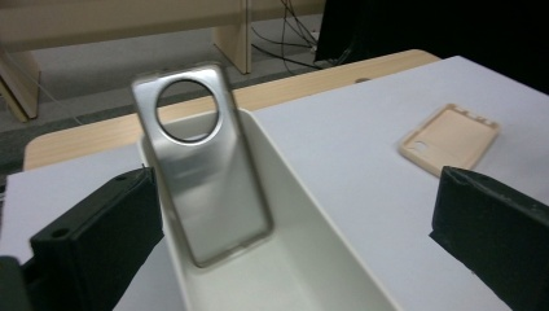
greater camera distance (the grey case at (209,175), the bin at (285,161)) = grey case
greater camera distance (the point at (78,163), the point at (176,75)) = point at (78,163)
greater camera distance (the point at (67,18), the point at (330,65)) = point at (330,65)
